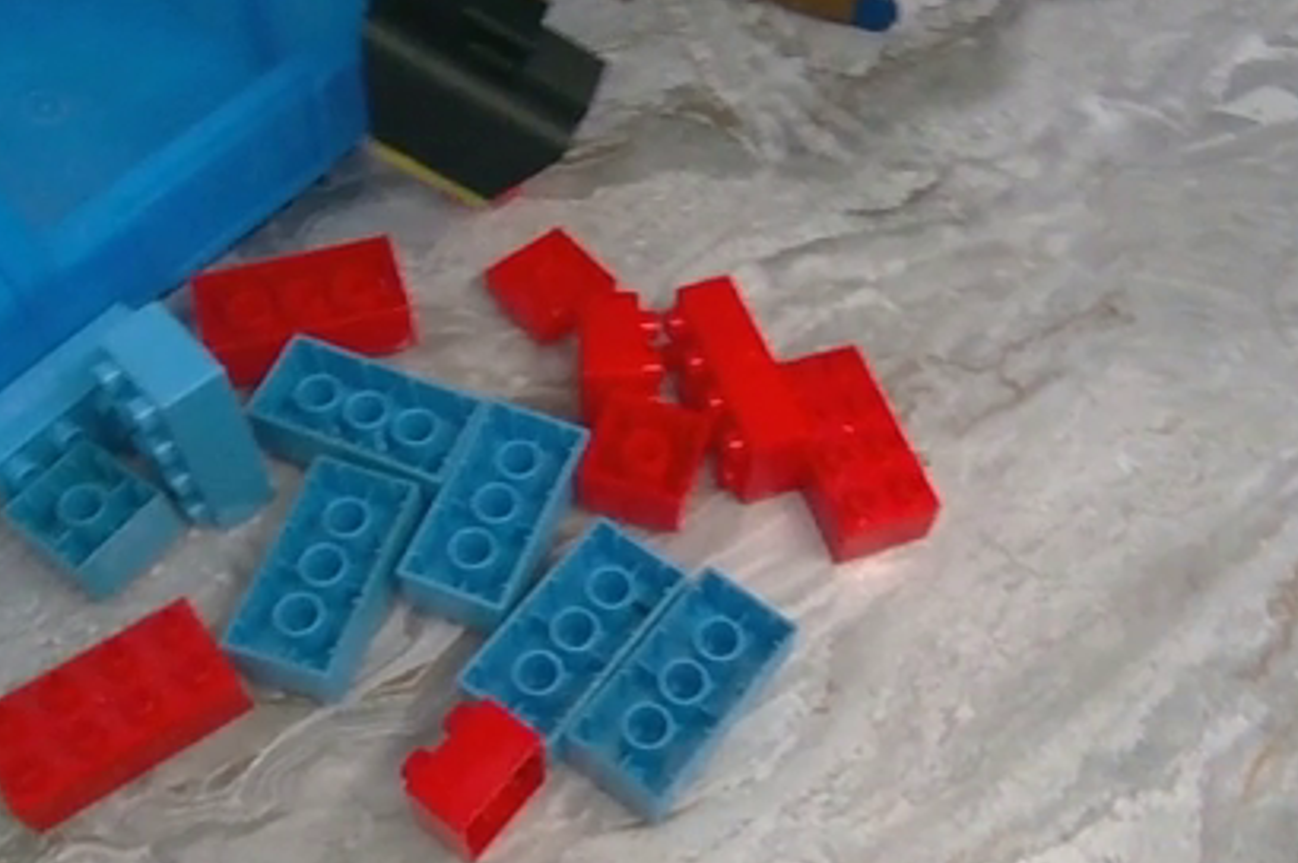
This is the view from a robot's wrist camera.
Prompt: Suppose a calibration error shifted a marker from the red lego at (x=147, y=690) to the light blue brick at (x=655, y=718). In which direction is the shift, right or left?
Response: right

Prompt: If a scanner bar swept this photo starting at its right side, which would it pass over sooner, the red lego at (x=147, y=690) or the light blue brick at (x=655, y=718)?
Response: the light blue brick

